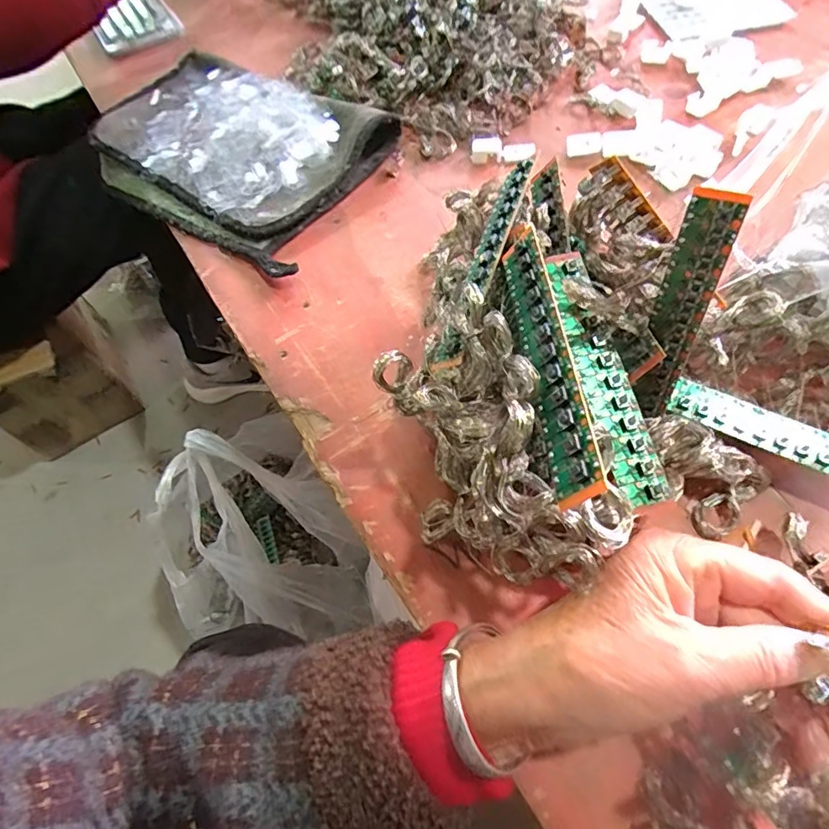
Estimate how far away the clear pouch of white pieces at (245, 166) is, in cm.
48.6
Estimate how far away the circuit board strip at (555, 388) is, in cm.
20.6
